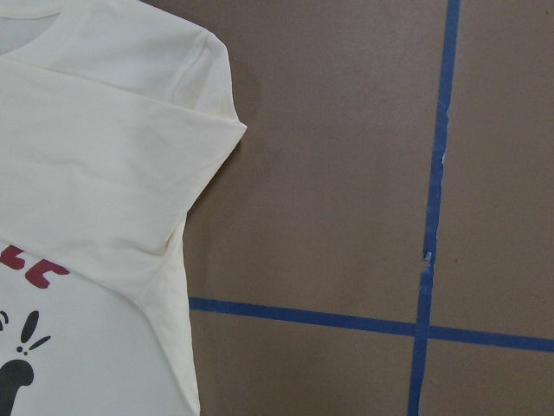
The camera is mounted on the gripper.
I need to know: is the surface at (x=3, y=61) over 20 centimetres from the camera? Yes.
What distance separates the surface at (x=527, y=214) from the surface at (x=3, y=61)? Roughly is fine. 45 centimetres.
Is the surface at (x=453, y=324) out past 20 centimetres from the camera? Yes.
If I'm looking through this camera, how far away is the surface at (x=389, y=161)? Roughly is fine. 32 centimetres.
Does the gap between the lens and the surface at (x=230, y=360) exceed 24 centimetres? Yes.
